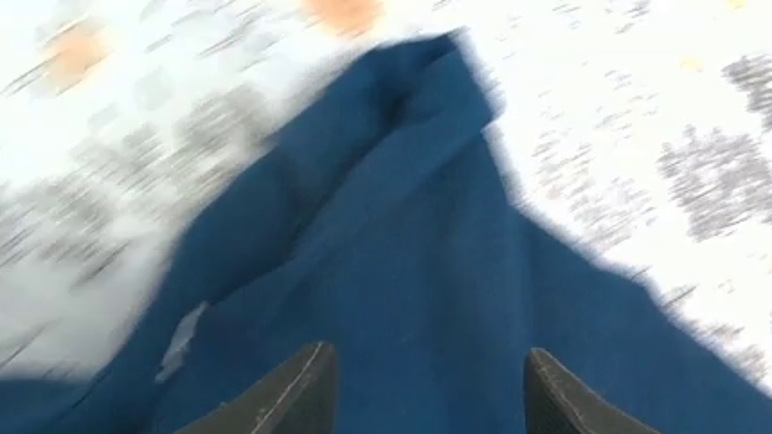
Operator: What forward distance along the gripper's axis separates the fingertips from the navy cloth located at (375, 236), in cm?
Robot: 7.7 cm
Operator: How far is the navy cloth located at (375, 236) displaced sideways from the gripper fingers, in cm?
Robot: 1.7 cm to the left
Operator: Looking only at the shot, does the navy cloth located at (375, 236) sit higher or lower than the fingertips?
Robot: higher
